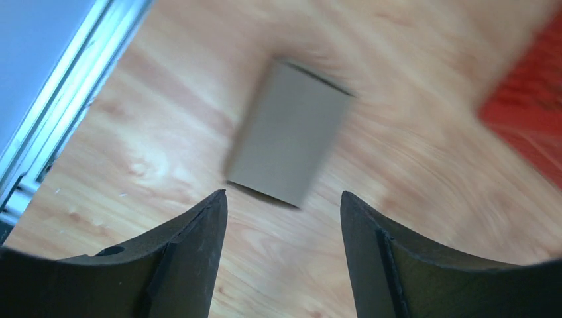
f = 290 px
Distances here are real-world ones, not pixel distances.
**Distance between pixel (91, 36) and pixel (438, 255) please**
31.8cm

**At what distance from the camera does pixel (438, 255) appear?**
7.2cm

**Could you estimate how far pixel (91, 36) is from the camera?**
25.9cm

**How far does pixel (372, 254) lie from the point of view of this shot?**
9.4cm

